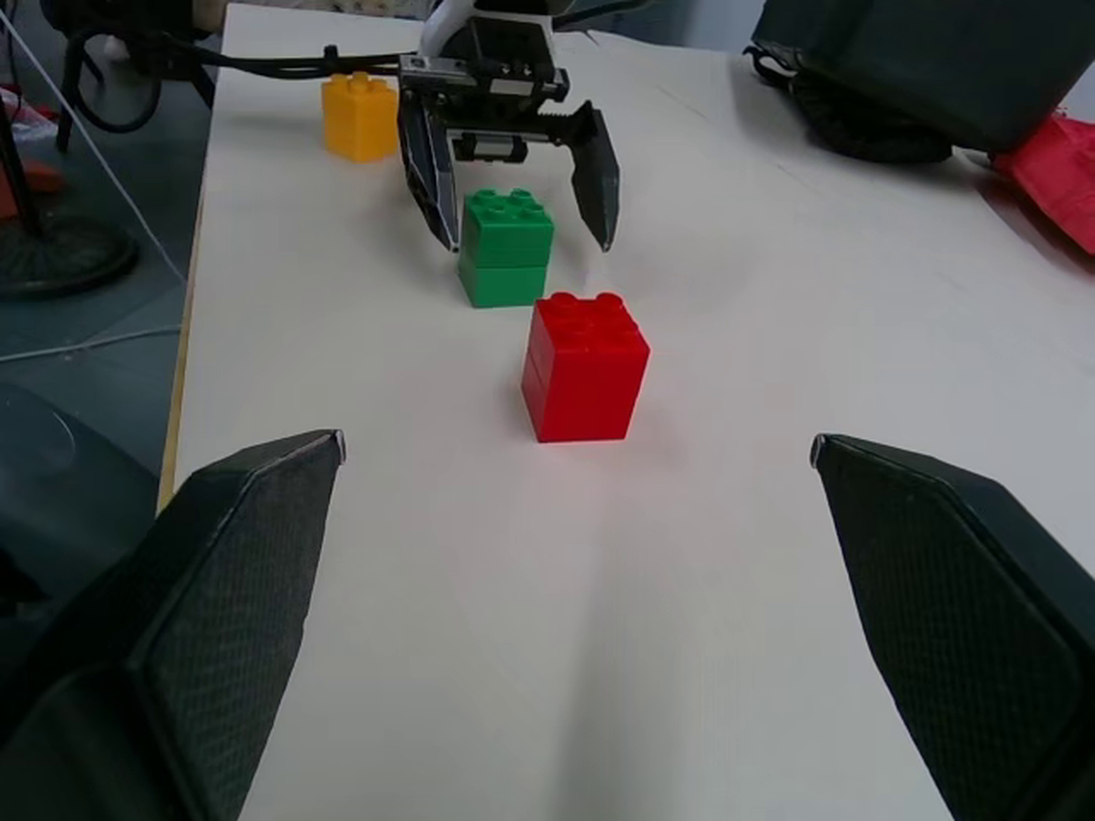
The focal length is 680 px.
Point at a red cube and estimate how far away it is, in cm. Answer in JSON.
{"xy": [587, 354], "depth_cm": 20.4}
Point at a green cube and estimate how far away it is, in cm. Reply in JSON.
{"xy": [507, 231], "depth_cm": 26.6}
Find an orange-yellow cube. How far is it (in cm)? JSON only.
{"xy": [360, 103], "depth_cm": 36.4}
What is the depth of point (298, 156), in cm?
38.0
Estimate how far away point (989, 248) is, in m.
0.446
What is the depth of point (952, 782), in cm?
6.8
